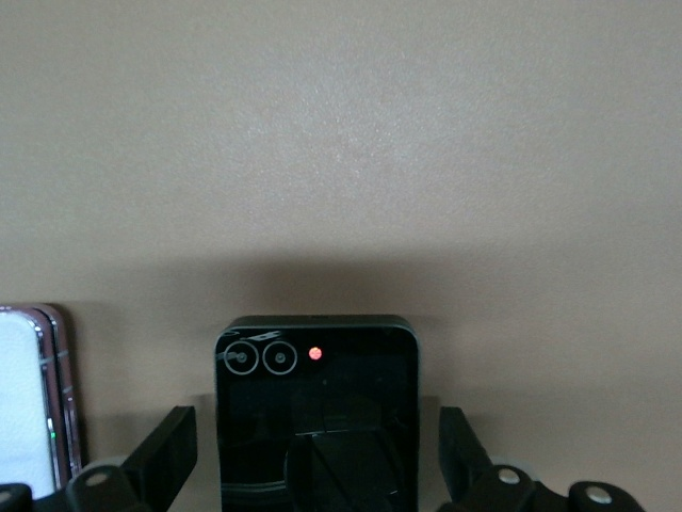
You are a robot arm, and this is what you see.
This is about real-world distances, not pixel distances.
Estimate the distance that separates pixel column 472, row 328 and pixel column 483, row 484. approx. 6.3 cm
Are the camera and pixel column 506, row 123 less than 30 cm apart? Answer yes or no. yes
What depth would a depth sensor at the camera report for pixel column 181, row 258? approx. 15.2 cm
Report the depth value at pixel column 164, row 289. approx. 15.3 cm
